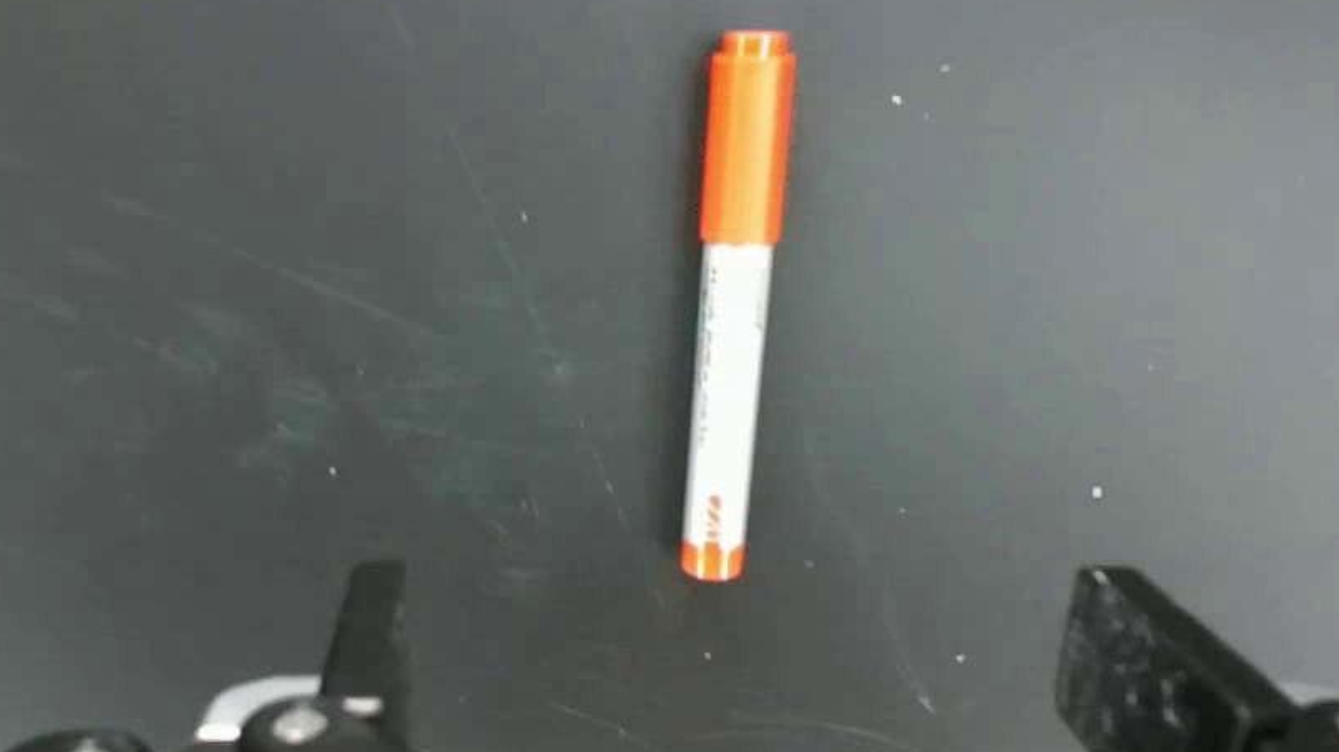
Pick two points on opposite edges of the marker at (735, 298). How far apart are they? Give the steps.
Physical size ≈ 13.8 cm
Opposite edges: (715, 579), (755, 31)
Size in pixels = sqrt((755 - 715)^2 + (579 - 31)^2) = 549 px
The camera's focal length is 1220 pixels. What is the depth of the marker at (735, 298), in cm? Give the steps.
Distance = focal length * physical size / size in pixels = 1220 * 13.8 / 549 = 30.7 cm
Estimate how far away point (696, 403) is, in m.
0.314
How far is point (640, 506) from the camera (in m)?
0.338
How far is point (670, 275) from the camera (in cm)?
31.5
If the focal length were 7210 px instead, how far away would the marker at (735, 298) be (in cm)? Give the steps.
Distance = focal length * physical size / size in pixels = 7210 * 13.8 / 549 = 181.2 cm
